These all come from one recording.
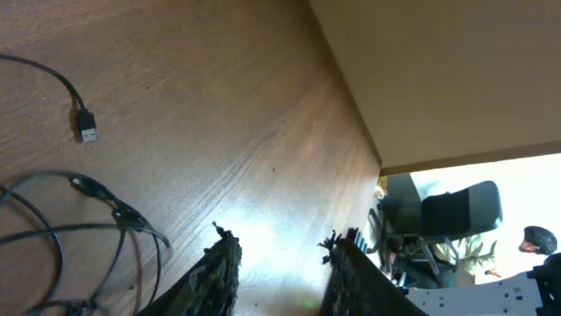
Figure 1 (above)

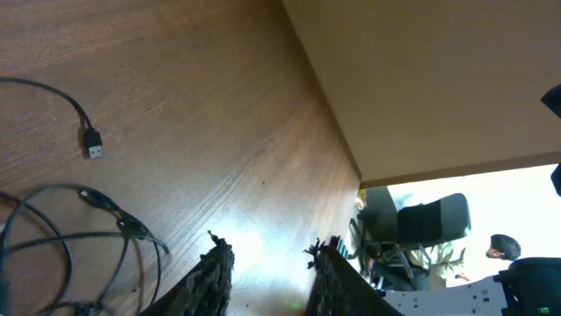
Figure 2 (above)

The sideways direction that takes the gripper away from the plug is right.
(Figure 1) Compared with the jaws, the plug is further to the left in the image.
